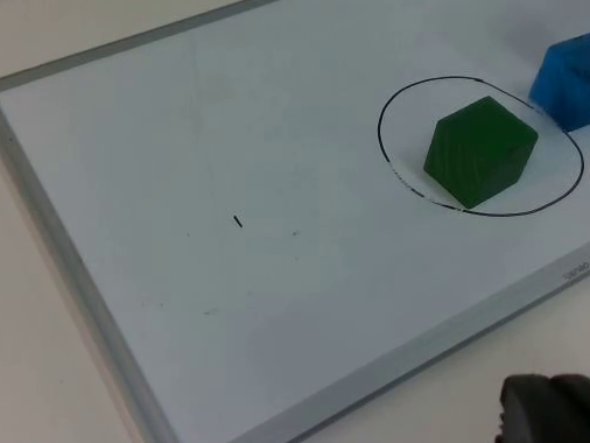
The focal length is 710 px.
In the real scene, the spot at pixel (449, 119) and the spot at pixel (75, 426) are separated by 31.3 cm, point to point.
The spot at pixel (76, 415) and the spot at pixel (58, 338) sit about 5.5 cm from each other.
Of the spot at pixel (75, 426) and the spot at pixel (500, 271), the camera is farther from the spot at pixel (500, 271).
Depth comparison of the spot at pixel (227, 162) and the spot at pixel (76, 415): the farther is the spot at pixel (227, 162).
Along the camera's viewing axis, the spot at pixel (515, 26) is 66.9 cm out.
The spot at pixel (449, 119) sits 50.2 cm from the camera.
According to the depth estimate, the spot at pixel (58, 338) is 43.8 cm from the camera.
